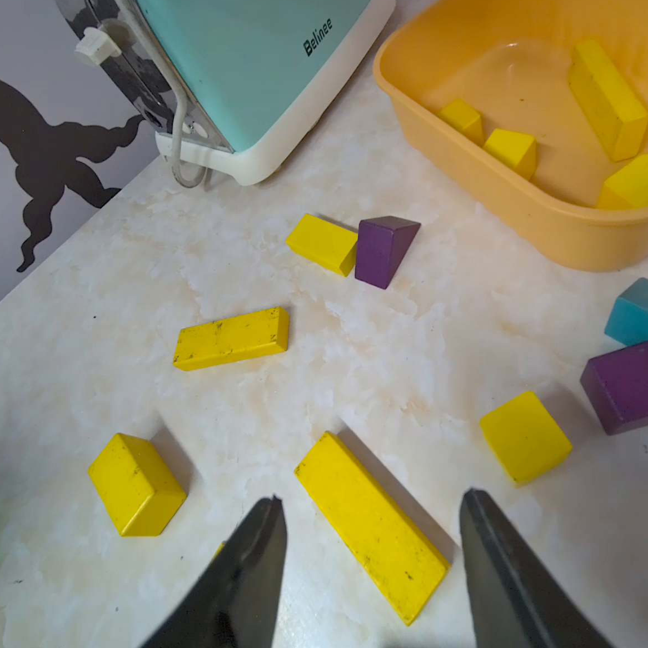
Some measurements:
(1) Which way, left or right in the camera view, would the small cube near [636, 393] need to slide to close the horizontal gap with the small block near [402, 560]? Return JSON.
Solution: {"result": "left"}
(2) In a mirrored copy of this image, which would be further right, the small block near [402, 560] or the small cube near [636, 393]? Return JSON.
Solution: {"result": "the small block"}
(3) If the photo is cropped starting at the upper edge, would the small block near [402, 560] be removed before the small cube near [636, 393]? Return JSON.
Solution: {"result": "no"}
